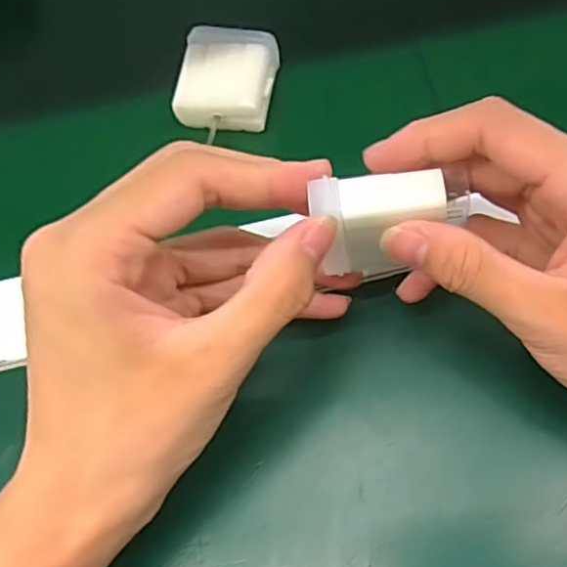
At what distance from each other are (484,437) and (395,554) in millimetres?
60

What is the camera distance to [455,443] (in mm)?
237

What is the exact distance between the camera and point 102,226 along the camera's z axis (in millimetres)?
197

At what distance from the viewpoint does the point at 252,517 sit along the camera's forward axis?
0.238 metres

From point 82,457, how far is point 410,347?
0.434 feet

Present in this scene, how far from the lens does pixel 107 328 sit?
0.194 m

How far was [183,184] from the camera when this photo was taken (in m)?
0.203

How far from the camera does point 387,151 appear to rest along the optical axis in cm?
21.7

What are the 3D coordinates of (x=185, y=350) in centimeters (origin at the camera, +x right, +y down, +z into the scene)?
(-2.8, 2.2, 19.7)

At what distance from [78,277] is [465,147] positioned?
12.5cm

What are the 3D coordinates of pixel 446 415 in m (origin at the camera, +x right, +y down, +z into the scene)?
(0.069, 0.056, 0.243)

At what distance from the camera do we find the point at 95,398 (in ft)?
0.638

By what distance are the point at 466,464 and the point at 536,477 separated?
0.095 ft

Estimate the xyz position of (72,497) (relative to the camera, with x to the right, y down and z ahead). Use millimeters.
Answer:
(-62, 67, 198)

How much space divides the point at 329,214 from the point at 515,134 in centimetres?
6.6

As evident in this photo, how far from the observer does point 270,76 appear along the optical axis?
327 mm

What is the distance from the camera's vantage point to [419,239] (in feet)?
0.682
